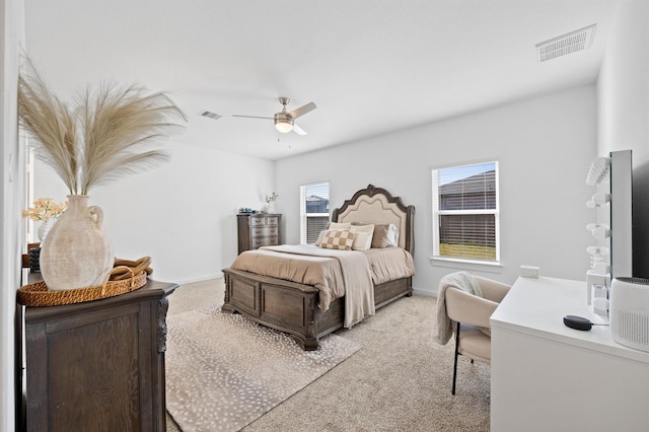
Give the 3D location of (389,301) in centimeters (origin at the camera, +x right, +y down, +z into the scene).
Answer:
(91, 119, 378)

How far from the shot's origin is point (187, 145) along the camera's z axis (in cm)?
516

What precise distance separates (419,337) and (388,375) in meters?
0.82

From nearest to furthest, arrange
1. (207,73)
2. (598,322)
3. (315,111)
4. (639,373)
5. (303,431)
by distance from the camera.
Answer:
1. (639,373)
2. (598,322)
3. (303,431)
4. (207,73)
5. (315,111)

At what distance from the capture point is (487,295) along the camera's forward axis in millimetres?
2100

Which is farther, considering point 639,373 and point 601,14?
point 601,14

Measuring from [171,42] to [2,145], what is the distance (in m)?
2.26

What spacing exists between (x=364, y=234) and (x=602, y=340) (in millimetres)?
3024

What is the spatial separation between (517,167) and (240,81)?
354 cm

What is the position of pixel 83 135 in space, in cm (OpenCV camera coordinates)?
(-89, -30, 101)

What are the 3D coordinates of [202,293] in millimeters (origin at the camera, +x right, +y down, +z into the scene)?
(-1993, 1265, 4441)

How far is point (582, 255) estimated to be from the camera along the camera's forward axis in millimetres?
3145

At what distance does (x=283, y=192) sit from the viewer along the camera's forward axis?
6.57 metres

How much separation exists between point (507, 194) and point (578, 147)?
850mm

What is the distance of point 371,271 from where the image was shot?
11.2 ft

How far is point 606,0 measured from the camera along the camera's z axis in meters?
1.88

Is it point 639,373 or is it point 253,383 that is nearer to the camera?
point 639,373

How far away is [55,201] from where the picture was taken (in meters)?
3.85

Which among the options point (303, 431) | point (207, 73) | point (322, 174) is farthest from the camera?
point (322, 174)

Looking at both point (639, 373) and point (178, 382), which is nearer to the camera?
point (639, 373)

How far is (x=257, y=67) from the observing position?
2.62 meters

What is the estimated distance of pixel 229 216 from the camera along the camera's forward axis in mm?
5867

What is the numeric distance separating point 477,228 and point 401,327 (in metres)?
1.91
